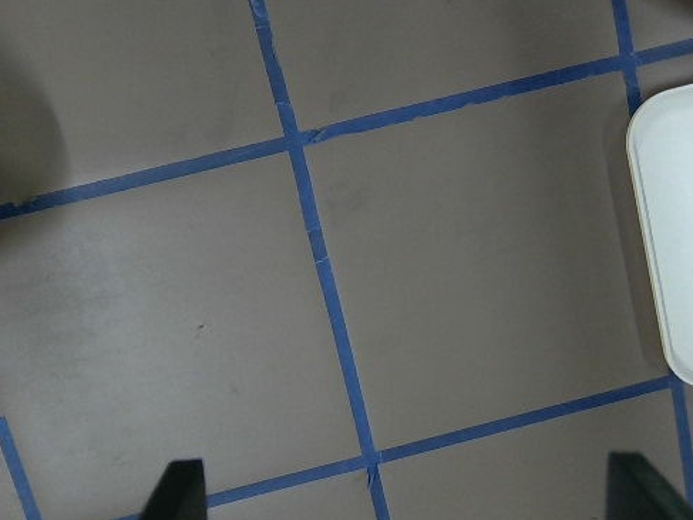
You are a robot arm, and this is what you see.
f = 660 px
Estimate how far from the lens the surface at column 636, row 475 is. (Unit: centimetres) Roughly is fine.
13 centimetres.
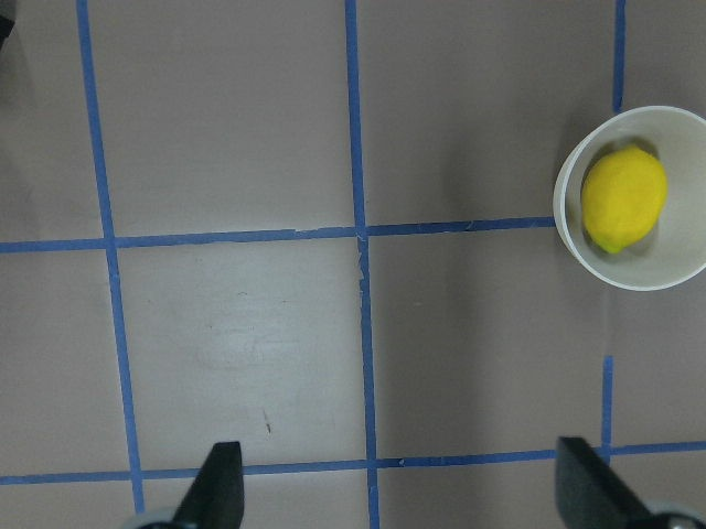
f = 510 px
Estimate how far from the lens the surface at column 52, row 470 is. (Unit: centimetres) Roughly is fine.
52 centimetres.
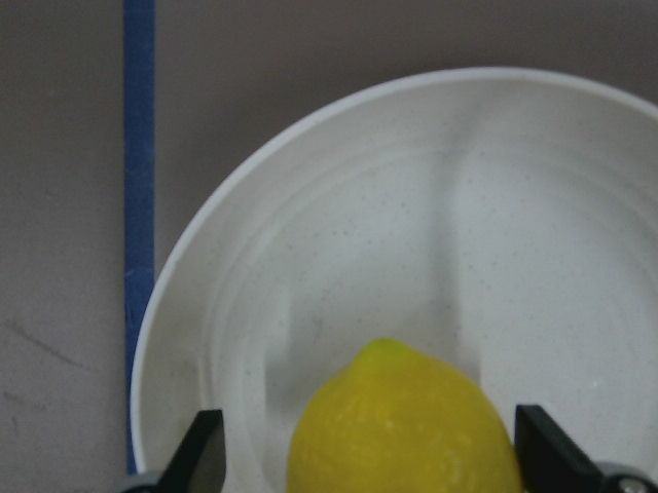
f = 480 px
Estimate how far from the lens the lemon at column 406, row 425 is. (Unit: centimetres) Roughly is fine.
11 centimetres.
